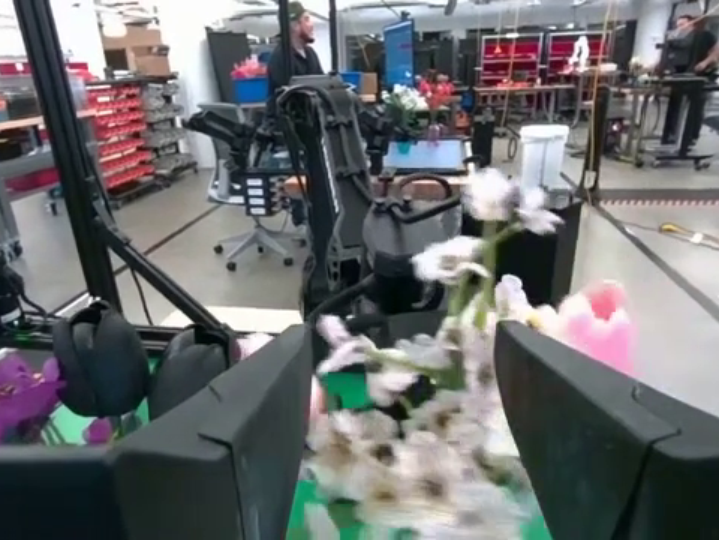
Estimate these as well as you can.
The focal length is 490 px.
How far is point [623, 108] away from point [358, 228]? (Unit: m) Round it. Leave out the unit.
5.45
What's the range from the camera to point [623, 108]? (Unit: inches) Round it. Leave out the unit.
194
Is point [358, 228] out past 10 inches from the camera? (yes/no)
Yes.
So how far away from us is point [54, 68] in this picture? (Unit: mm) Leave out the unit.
640
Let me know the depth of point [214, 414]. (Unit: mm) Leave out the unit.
64
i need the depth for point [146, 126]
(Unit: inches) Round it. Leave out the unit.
184
